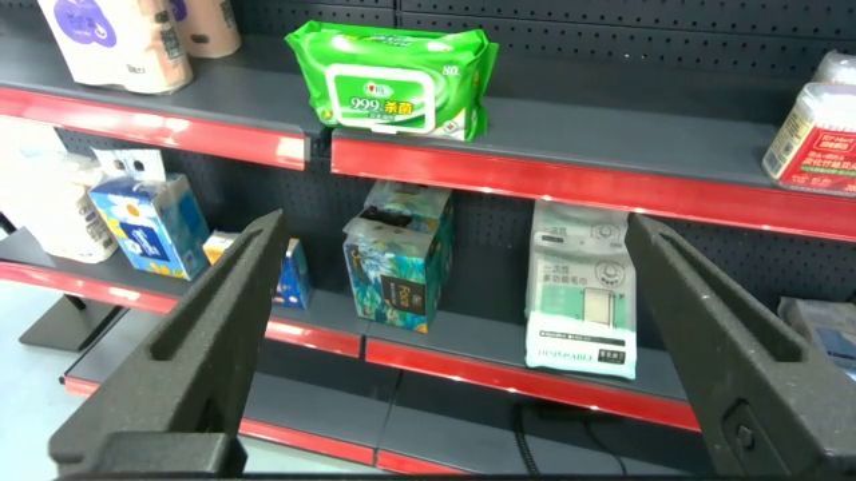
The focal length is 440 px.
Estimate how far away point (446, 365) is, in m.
0.72
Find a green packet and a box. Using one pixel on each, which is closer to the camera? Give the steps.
Green packet: pixel (396, 80), depth ≈ 42.6 cm
Box: pixel (150, 211), depth ≈ 71.3 cm
Comparison: 42.6 < 71.3
Answer: green packet
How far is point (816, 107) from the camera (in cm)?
39.2
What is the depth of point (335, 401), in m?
1.01
